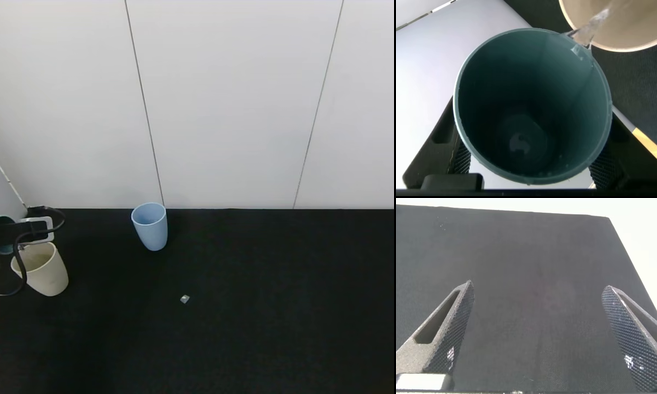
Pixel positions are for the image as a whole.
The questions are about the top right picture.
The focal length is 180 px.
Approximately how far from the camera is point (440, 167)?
67mm

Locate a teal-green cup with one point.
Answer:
[532,103]

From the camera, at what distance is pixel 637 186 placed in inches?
2.79

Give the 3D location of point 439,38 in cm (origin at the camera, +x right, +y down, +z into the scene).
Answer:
(-17.1, -11.9, 32.8)

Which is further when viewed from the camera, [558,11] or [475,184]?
[558,11]

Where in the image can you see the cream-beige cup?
(625, 26)

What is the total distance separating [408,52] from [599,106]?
1.153 feet

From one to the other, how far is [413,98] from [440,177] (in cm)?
28.2

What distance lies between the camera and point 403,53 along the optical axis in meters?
0.30

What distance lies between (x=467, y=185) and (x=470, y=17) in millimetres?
356

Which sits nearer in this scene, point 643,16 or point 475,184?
point 475,184

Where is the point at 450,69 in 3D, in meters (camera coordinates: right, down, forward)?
(-0.144, -0.054, 0.317)

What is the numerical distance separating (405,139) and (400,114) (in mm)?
44

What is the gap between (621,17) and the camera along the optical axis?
145 mm

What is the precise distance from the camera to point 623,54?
0.784 ft

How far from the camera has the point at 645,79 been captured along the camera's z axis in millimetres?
238

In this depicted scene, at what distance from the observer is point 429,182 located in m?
0.06

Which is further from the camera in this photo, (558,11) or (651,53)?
(558,11)

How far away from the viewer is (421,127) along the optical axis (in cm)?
27.9
